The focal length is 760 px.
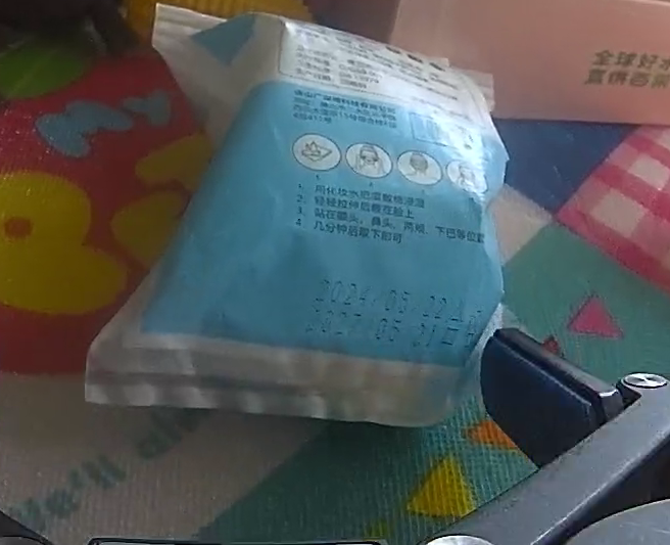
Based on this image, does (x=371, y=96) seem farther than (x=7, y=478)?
Yes

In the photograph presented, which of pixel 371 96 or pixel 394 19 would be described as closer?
pixel 371 96

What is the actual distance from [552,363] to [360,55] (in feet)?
0.280

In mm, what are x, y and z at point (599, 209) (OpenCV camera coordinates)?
(82, -17, 226)

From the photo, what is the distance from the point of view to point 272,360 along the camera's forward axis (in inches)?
5.21

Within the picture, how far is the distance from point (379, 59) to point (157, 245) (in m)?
0.070

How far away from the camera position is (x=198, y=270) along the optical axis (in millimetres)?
132

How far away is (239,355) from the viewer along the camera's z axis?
0.429 feet

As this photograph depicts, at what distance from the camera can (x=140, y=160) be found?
20.5 cm

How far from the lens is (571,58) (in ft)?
0.758

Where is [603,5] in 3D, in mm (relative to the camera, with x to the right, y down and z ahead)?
(86, -79, 218)

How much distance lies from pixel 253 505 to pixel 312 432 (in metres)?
0.021

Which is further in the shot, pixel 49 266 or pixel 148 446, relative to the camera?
pixel 49 266

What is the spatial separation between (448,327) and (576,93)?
13.6 cm

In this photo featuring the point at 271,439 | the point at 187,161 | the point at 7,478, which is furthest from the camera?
the point at 187,161

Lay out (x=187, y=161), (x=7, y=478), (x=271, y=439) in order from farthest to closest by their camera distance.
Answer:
1. (x=187, y=161)
2. (x=271, y=439)
3. (x=7, y=478)

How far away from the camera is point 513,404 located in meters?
0.131

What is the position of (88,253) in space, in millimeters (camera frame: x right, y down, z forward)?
(-59, -4, 178)

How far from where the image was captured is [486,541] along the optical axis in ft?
0.233

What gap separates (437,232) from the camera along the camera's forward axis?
0.471 ft

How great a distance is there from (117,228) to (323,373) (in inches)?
3.06

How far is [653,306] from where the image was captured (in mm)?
200

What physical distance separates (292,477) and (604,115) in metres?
0.174
